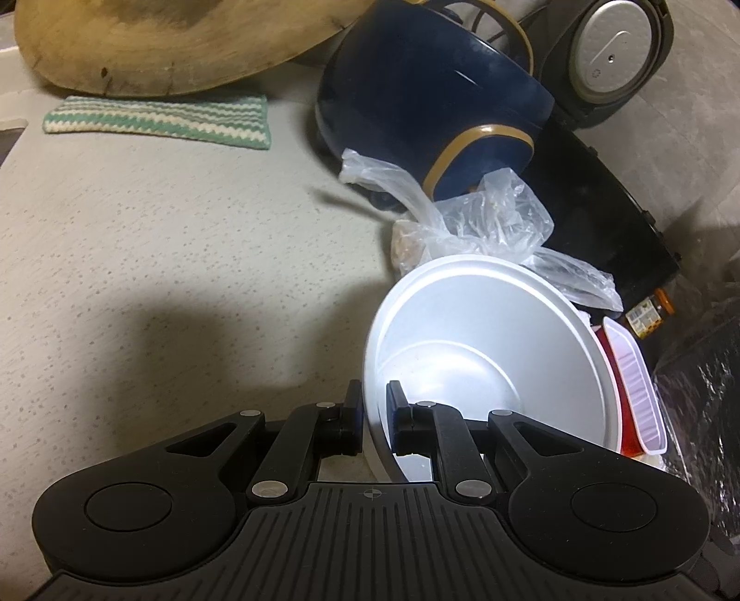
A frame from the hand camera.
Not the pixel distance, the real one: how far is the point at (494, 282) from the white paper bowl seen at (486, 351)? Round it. about 4 centimeters
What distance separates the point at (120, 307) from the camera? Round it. about 16 centimeters
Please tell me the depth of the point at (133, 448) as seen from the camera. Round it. about 13 centimeters
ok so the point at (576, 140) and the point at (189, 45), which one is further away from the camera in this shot the point at (576, 140)
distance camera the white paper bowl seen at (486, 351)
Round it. about 19 centimeters
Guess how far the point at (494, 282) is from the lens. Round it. about 18 centimeters
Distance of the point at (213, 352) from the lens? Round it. about 18 centimeters
